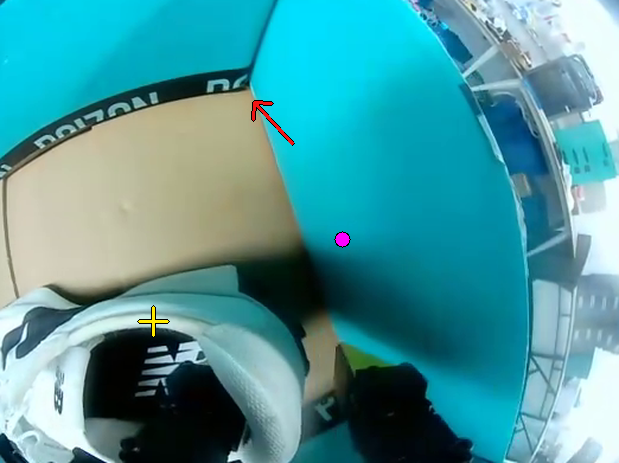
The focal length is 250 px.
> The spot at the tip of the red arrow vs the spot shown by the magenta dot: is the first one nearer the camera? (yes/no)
No.
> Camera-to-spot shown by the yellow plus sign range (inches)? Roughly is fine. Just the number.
3
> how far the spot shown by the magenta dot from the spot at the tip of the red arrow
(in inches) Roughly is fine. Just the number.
5
